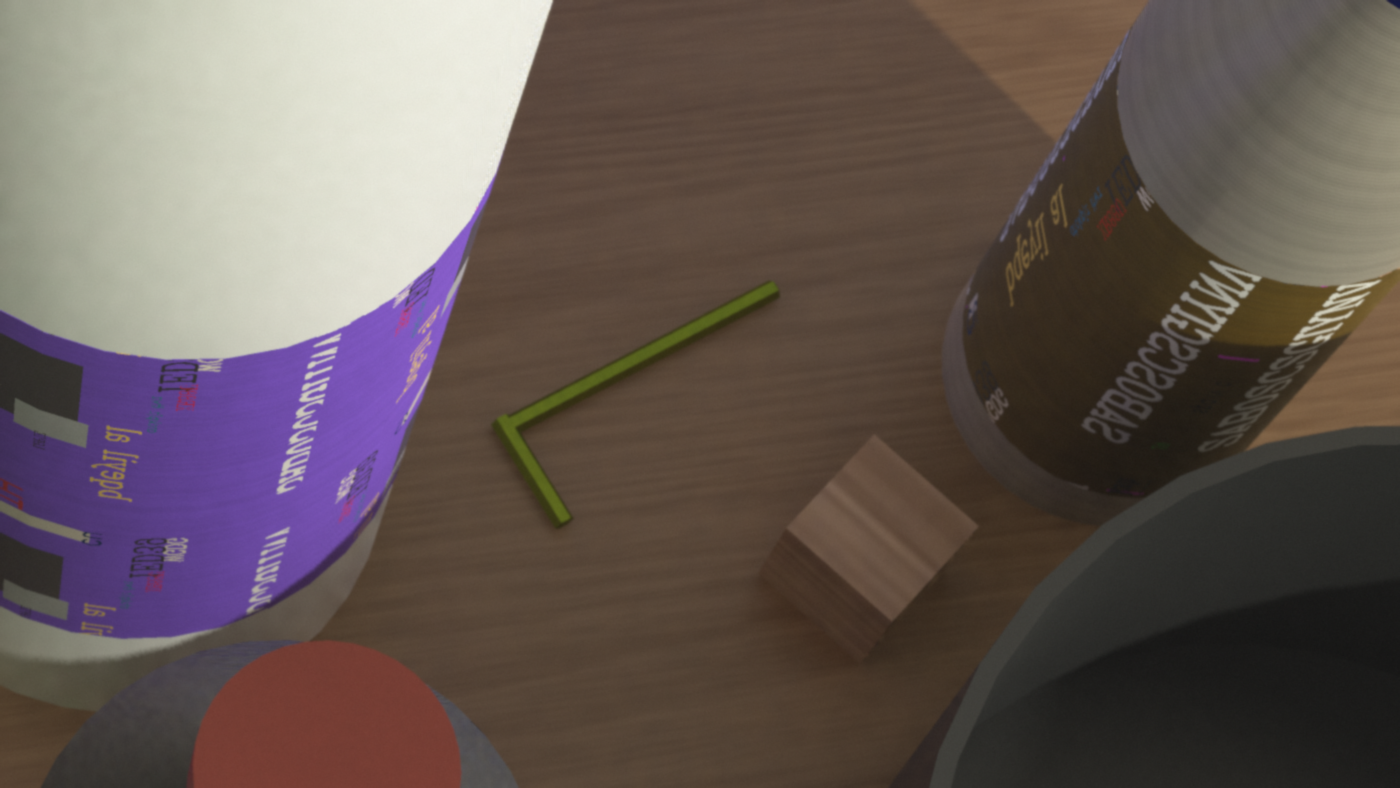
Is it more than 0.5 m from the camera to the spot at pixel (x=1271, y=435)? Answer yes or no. Yes.
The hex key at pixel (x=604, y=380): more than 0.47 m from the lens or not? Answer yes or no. Yes.
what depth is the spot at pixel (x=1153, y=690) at 0.648 m.
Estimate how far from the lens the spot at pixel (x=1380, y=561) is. 0.617 m.
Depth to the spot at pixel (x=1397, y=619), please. 0.638 m.
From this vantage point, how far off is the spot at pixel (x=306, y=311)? 0.473 m.
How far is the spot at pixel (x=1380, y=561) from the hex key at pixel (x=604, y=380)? 0.135 m.
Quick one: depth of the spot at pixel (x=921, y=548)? 0.632 m.
